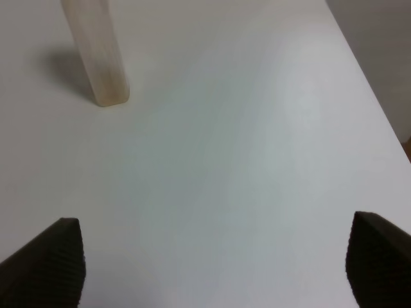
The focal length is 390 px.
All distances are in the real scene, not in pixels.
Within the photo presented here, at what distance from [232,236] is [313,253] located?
70 mm

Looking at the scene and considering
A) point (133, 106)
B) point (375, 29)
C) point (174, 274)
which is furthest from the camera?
point (375, 29)

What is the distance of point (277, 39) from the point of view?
51.4 cm

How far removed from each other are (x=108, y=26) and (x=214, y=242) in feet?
0.718

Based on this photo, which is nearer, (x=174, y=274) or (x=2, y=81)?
(x=174, y=274)

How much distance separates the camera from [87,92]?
43.2 centimetres

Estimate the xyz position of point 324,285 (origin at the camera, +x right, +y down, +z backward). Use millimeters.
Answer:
(94, 105, -316)

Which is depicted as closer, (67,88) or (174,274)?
(174,274)

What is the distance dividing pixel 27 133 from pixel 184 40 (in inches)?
8.82

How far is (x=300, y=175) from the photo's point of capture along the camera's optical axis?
1.250ft

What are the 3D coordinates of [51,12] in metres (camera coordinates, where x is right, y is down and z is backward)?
(-0.203, -0.186, -0.516)

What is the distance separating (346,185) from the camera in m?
0.377

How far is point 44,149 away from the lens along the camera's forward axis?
1.244ft

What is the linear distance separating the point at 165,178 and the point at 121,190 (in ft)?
0.138

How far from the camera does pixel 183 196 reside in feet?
1.178

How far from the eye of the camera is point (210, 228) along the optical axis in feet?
1.118

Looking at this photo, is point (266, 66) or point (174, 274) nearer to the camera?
point (174, 274)

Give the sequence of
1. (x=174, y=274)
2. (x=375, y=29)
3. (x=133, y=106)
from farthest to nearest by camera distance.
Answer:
1. (x=375, y=29)
2. (x=133, y=106)
3. (x=174, y=274)

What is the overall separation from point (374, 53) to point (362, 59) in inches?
1.02

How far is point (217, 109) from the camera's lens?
0.430 meters

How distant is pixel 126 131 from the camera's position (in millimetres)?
402

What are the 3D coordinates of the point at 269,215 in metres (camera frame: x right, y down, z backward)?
(0.056, 0.055, -0.352)

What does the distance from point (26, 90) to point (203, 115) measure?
0.193 m
